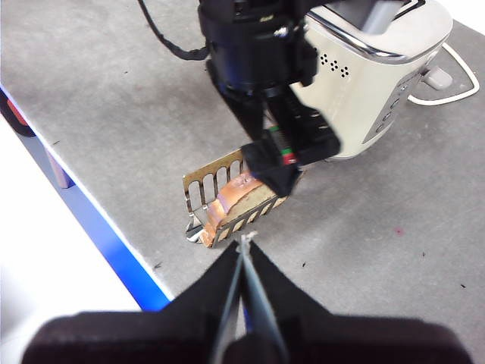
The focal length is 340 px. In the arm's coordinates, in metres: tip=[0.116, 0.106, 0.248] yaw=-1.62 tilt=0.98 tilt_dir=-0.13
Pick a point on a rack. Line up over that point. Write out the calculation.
Rack: at (228, 193)
Where the gripper would land: (214, 350)
Offset right in the image ≈ -0.002 m
Offset up in the image ≈ 0.099 m
Image right, in the arm's axes = (cos(yaw), sin(yaw)) = (cos(-1.62), sin(-1.62)) = (-0.049, -0.999)
Image up, in the arm's axes = (-sin(yaw), cos(yaw)) = (0.999, -0.049)
Move = offset right * image right + offset up * image up = -0.002 * (-0.049, -0.999) + 0.099 * (0.999, -0.049) = (0.099, -0.003) m
New position = tip + move = (0.116, 0.106) + (0.099, -0.003) = (0.215, 0.103) m
Length of the move = sqrt(0.099^2 + (-0.003)^2) = 0.099 m
Lined up before moving (within 0.02 m)? 0.099 >= 0.02, so no
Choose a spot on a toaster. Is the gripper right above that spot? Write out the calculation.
Toaster: at (379, 76)
Where the gripper would land: (214, 350)
Offset right in the image ≈ 0.140 m
Offset up in the image ≈ 0.225 m
Image right, in the arm's axes = (cos(yaw), sin(yaw)) = (cos(-1.62), sin(-1.62)) = (-0.049, -0.999)
Image up, in the arm's axes = (-sin(yaw), cos(yaw)) = (0.999, -0.049)
Move = offset right * image right + offset up * image up = 0.140 * (-0.049, -0.999) + 0.225 * (0.999, -0.049) = (0.218, -0.151) m
New position = tip + move = (0.116, 0.106) + (0.218, -0.151) = (0.334, -0.045) m
Length of the move = sqrt(0.218^2 + (-0.151)^2) = 0.265 m
Lined up (within 0.02 m)? 0.265 >= 0.02, so no
